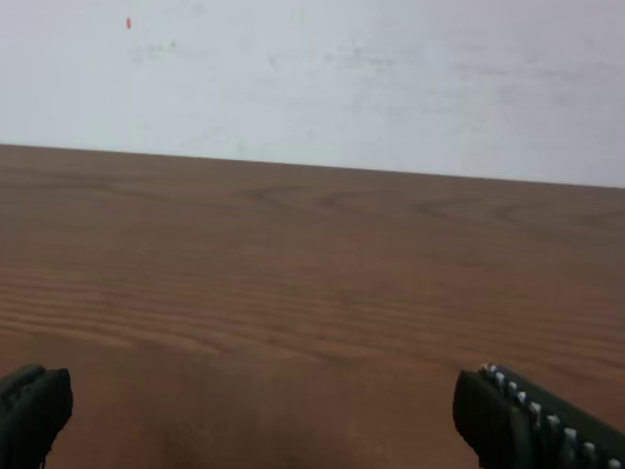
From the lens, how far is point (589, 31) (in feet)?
1.876

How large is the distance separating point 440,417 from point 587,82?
1.692ft

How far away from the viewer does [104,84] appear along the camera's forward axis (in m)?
0.555

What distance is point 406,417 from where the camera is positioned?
0.287m

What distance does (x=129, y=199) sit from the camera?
482 mm

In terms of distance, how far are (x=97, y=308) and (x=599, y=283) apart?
446 millimetres

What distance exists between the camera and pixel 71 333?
308 millimetres

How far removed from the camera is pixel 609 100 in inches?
24.41

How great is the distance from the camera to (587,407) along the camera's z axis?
314 millimetres

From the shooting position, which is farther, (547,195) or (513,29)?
(547,195)

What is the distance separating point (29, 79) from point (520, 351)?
0.628m

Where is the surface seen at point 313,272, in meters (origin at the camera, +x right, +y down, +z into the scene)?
(0.000, 0.034, 0.407)

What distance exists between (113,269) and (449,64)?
0.467 m

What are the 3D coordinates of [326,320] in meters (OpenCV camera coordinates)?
(0.010, 0.067, 0.353)

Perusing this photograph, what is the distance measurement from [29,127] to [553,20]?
2.241 ft

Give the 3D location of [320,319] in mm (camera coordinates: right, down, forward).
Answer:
(5, 67, 354)

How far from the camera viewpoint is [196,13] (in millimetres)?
522

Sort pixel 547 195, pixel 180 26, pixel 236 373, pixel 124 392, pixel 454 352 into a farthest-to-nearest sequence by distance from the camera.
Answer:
1. pixel 547 195
2. pixel 180 26
3. pixel 454 352
4. pixel 236 373
5. pixel 124 392

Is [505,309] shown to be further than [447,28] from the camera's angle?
No

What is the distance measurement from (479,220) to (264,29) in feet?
1.110

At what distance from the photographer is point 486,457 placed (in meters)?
0.097

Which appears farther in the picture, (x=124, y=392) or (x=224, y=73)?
(x=224, y=73)

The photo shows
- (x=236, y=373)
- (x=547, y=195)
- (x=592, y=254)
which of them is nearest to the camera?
(x=236, y=373)
